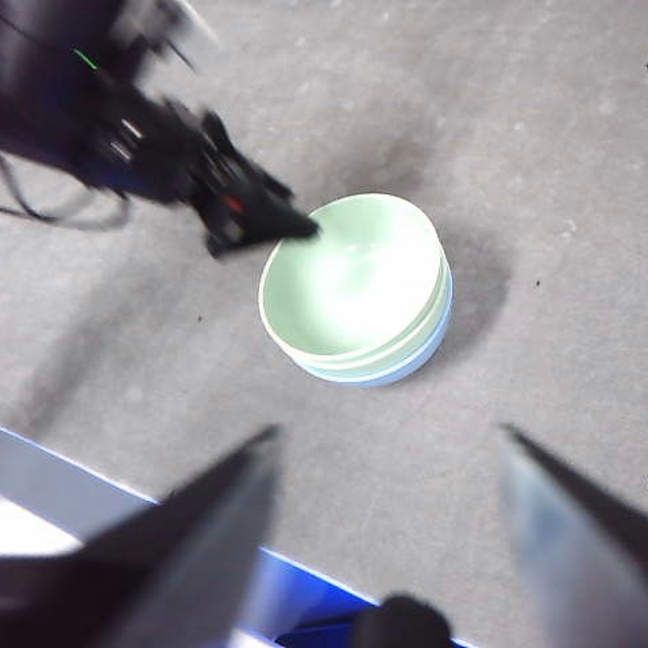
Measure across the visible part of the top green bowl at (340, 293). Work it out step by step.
Actual size ~ 13.5 cm
Edges: (280, 344), (422, 213)
Size in pixels = sqrt((422 - 280)**2 + (344 - 213)**2) = 193 px
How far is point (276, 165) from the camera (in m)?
0.616
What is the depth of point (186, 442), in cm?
49.6
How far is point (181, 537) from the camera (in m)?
0.083
